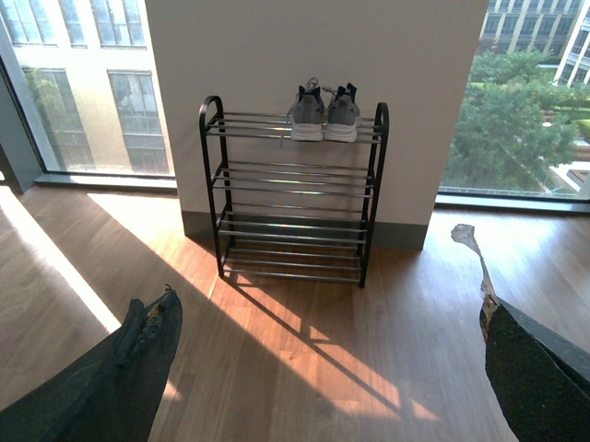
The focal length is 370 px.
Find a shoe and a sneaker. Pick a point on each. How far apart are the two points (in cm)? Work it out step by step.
Shoe: at (306, 114), depth ≈ 90.5 cm
Sneaker: at (343, 123), depth ≈ 90.6 cm
Difference in the image plane ≈ 9.4 cm
Depth difference = 90.6 − 90.5 = 0.1 cm
Distance = √(difference in the image plane² + depth difference²) = √(9.4² + 0.1²) = 9.4 cm
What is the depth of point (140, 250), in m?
1.313
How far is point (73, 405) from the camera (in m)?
0.061
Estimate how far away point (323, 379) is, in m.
0.878
